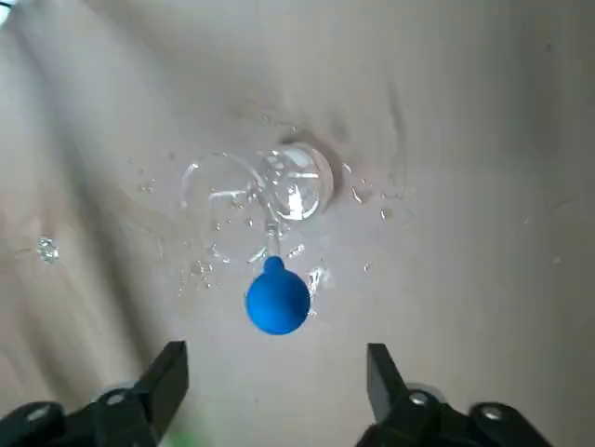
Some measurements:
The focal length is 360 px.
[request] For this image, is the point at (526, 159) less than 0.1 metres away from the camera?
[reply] nope
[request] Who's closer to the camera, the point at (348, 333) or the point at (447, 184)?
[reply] the point at (447, 184)
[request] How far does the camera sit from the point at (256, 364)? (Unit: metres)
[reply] 0.496 metres
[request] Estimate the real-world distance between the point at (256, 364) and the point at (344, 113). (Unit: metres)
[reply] 0.352 metres
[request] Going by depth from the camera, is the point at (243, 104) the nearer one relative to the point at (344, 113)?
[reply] nope
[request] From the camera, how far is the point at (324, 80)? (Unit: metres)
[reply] 0.341 metres
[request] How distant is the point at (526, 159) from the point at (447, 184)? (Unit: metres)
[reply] 0.061 metres
